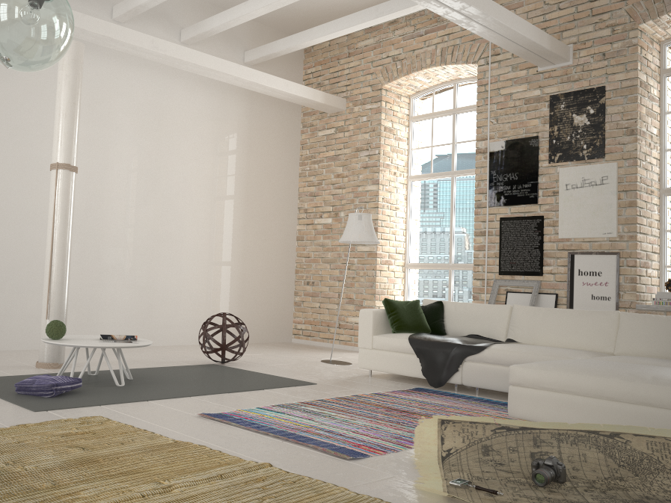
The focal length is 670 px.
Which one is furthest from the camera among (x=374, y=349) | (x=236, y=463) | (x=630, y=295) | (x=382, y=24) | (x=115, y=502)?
(x=382, y=24)

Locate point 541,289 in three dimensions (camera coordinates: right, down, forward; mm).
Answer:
(2260, 421, 7940)

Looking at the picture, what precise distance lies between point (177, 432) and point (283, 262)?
6551 millimetres

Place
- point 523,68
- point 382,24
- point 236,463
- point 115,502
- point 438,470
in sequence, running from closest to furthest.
point 115,502 → point 236,463 → point 438,470 → point 523,68 → point 382,24

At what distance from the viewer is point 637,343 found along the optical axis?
5922 millimetres

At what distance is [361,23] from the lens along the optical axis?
8.23 metres

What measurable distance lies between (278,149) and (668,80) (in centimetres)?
499

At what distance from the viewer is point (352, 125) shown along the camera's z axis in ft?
32.4

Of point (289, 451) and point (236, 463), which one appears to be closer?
point (236, 463)

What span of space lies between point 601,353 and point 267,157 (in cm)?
558

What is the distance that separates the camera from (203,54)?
794 cm

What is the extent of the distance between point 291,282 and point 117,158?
138 inches

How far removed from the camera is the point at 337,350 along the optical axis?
9.49 meters

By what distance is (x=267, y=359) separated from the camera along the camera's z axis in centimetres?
773

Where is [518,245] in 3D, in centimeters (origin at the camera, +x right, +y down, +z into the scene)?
(206, -7, 811)

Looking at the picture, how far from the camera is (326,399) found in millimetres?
5247

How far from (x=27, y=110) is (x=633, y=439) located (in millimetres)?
6565

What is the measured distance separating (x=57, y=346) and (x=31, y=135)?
8.93 feet

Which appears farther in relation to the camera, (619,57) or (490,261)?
(490,261)

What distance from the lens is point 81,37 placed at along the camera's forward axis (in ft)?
22.8

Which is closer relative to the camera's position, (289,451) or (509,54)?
(289,451)

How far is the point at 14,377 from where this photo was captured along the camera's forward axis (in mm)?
5119

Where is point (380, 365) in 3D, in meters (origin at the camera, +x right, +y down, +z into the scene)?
(0.42, 1.11, 6.66)
